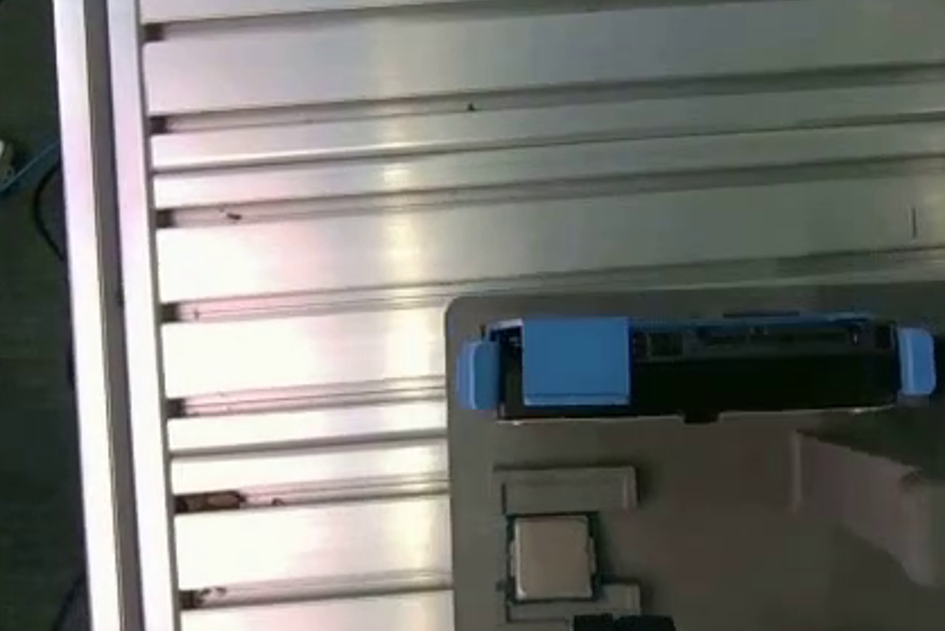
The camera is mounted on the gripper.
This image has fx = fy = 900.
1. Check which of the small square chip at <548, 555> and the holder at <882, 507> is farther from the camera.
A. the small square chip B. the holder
A
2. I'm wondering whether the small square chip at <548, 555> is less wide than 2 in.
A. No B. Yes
B
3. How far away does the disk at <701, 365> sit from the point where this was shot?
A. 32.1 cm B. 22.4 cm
B
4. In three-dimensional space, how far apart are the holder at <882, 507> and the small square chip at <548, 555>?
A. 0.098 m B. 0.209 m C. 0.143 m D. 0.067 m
C
